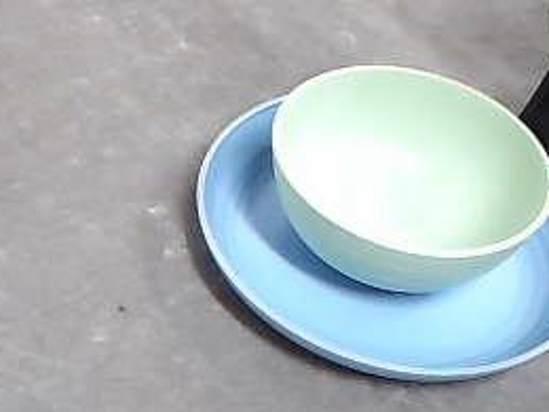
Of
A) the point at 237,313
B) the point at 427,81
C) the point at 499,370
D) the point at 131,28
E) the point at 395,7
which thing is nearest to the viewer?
the point at 499,370

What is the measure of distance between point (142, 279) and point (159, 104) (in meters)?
0.139

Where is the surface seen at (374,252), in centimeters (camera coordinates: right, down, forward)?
(4.5, 2.1, 43.2)

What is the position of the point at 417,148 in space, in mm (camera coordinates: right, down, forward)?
(77, -31, 525)

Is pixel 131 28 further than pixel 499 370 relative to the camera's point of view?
Yes

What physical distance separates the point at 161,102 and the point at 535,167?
0.700 ft

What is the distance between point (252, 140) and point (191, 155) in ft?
0.123

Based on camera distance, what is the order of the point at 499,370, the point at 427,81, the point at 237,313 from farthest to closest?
1. the point at 427,81
2. the point at 237,313
3. the point at 499,370

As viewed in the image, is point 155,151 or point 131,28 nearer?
point 155,151

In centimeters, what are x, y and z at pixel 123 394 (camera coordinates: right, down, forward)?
(-6.5, 8.2, 40.9)

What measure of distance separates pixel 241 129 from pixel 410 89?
9.1 centimetres

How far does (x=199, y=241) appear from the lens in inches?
19.03

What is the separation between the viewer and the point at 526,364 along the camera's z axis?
0.461 metres

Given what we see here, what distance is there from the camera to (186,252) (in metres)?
0.476

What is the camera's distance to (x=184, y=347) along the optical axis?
43.2 centimetres

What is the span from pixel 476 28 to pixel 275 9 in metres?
0.138

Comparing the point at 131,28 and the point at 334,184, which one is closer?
the point at 334,184

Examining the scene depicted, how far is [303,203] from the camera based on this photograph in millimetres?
443

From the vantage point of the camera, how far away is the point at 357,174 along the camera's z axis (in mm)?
531

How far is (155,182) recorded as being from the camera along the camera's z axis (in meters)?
0.510

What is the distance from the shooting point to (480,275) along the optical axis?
452 millimetres

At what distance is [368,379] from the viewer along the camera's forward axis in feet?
1.436

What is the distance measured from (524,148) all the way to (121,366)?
226 mm
